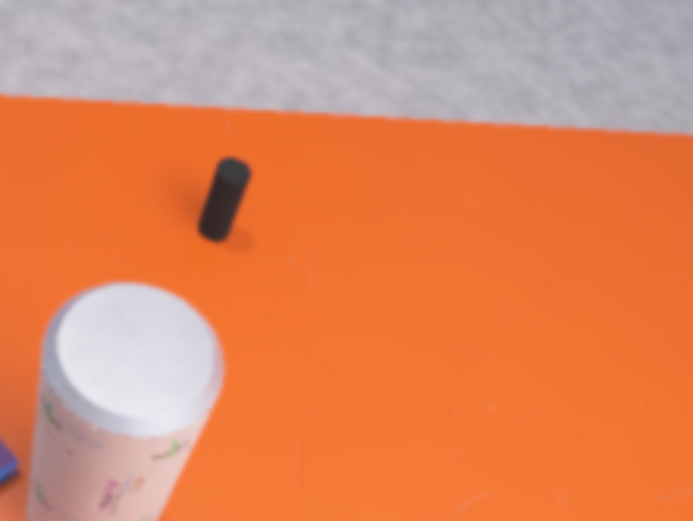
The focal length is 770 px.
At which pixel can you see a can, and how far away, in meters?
(114, 422), 0.193 meters

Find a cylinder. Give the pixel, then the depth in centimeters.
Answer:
(224, 199), 40.5 centimeters

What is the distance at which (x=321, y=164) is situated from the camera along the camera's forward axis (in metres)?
0.504

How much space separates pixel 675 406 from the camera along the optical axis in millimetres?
480

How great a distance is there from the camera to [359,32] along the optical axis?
85.41 inches

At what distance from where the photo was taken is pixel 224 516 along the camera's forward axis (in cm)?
32.6
